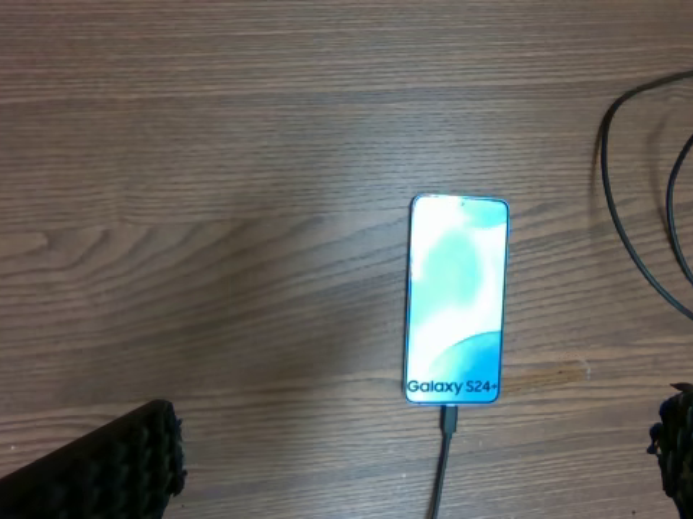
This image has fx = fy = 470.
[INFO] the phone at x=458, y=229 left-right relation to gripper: right
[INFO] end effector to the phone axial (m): 0.26
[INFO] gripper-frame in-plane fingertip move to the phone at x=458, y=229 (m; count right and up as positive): (0.04, -0.06)
